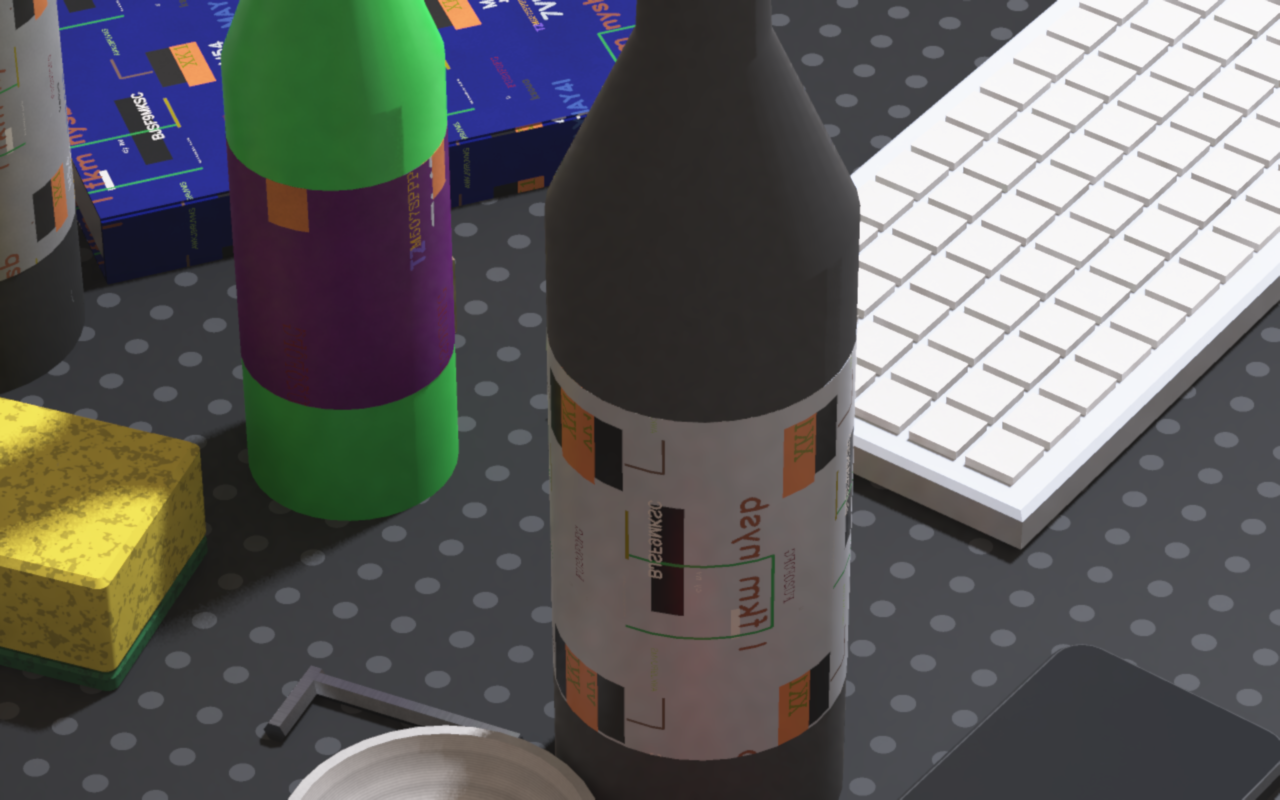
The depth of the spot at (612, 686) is one hundred twenty-three centimetres.
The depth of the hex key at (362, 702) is one hundred thirty-one centimetres.
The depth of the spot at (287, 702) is one hundred thirty centimetres.
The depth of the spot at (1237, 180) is one hundred forty-seven centimetres.
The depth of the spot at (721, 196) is one hundred fourteen centimetres.
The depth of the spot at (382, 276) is one hundred thirty-two centimetres.
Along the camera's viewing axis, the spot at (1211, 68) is one hundred fifty-one centimetres out.
